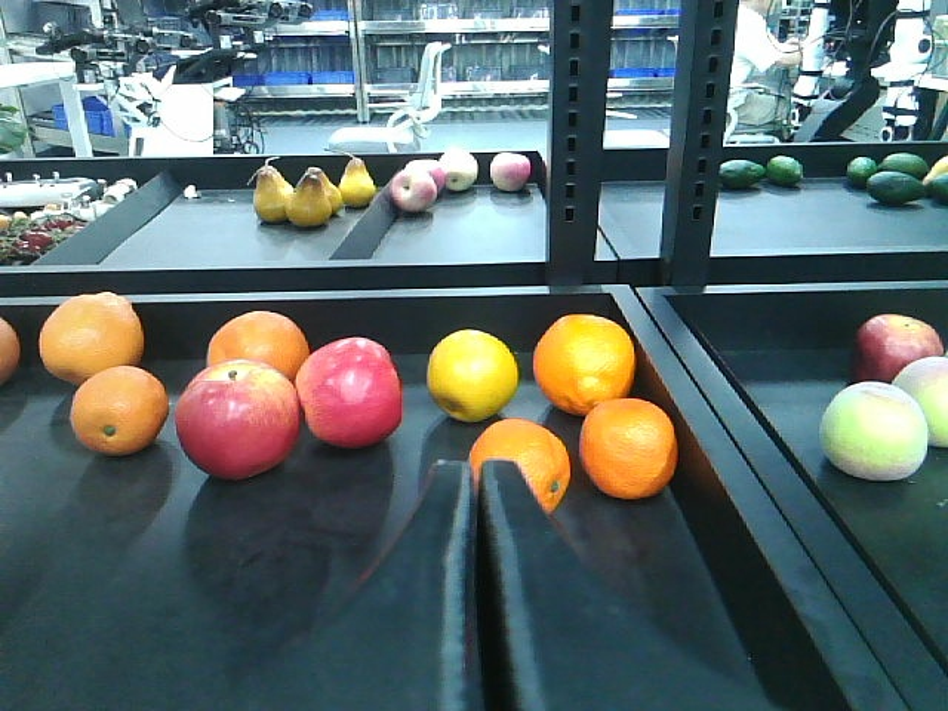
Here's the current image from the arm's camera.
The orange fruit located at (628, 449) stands 7.1 centimetres high.
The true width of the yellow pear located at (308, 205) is 7.0 centimetres.
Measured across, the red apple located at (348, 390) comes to 8.1 centimetres.
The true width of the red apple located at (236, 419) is 9.3 centimetres.
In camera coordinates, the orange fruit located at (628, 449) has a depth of 53.3 centimetres.
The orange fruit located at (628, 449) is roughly 7.0 centimetres across.
